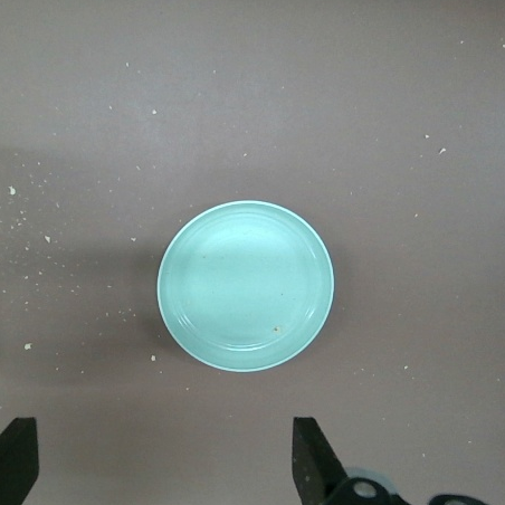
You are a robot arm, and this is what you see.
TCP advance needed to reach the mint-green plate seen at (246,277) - 34.0cm
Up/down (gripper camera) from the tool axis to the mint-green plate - Up
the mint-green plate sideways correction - 7.1cm right
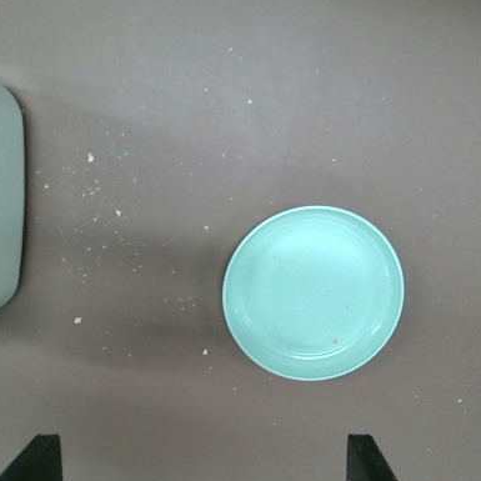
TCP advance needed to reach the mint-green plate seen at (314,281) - 38.3cm
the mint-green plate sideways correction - 9.7cm right
